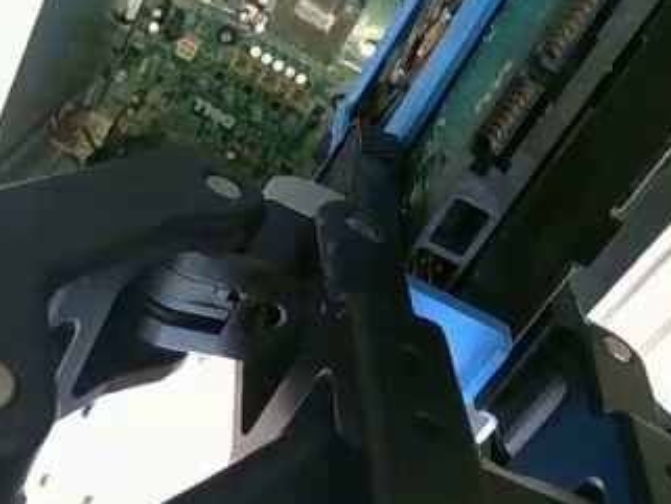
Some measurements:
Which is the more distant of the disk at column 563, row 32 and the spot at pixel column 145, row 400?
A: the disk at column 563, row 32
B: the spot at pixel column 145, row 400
B
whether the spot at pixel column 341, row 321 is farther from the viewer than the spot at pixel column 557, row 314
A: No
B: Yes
A
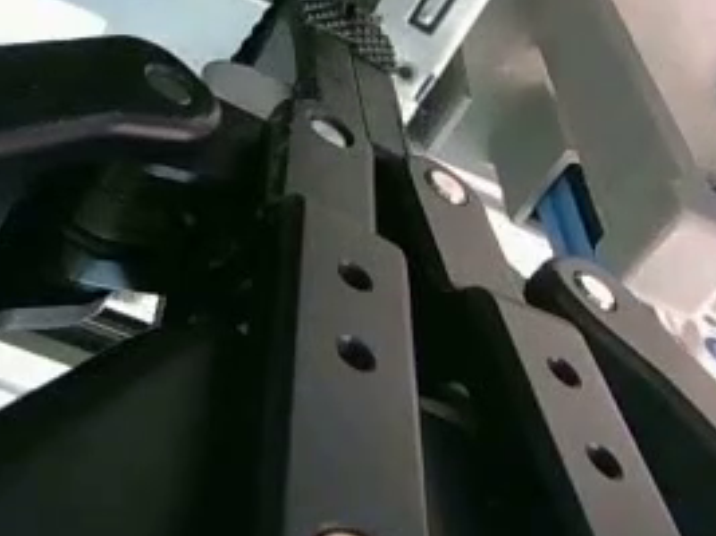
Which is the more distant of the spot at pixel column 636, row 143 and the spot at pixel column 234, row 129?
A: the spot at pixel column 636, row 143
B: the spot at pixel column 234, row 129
A
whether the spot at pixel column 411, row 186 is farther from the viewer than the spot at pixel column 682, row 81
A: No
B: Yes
A
